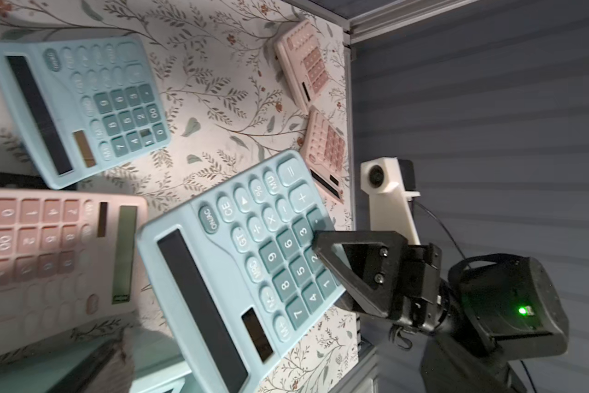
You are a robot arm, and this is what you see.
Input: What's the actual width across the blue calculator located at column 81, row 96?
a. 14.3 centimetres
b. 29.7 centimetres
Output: a.
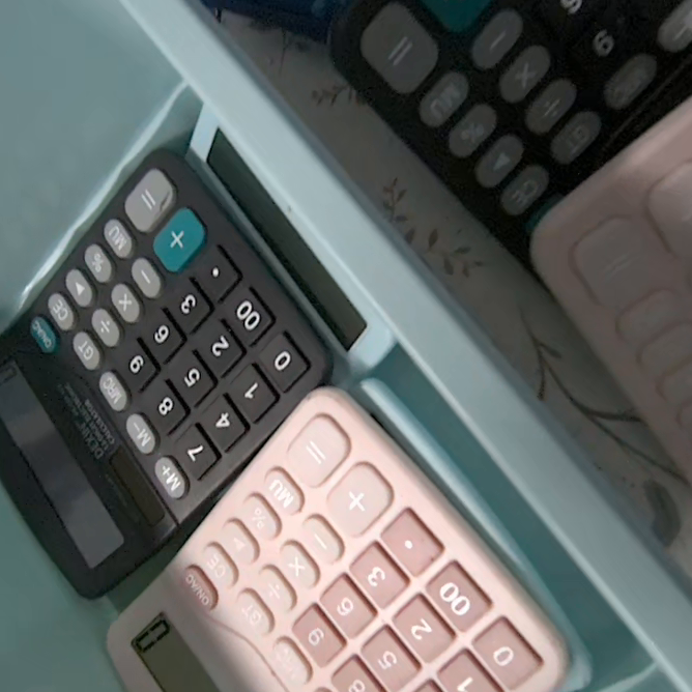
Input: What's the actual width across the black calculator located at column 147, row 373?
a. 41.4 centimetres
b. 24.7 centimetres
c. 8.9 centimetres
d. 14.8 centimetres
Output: d.
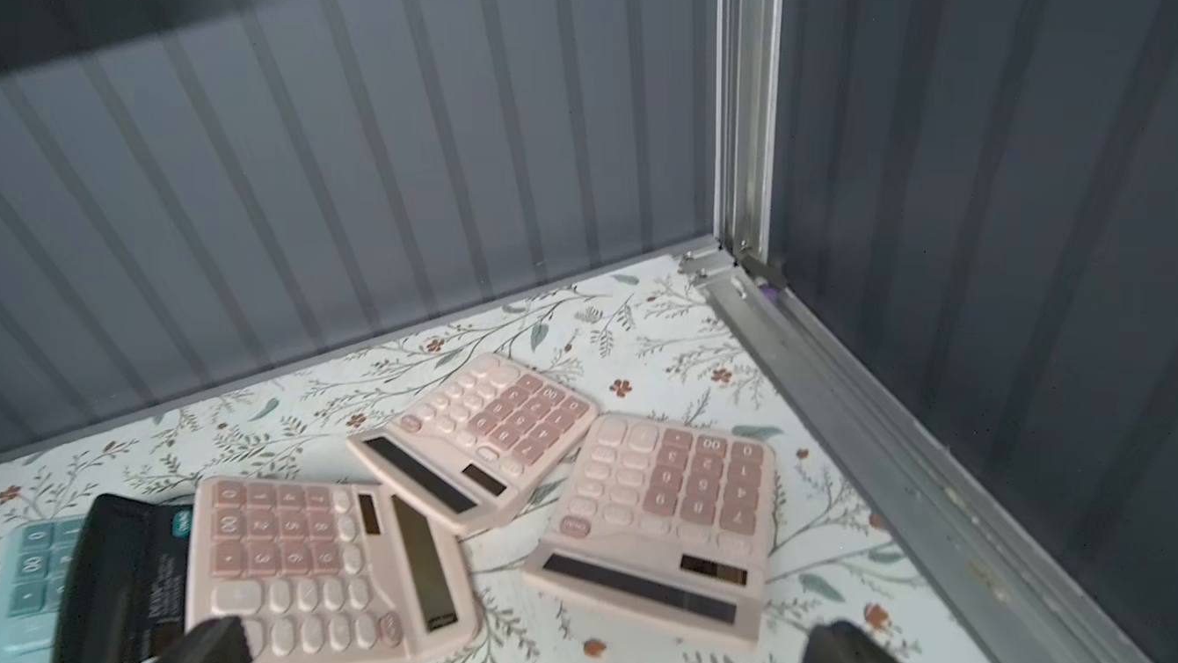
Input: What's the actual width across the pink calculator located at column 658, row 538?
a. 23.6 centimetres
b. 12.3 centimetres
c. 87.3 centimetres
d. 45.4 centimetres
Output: b.
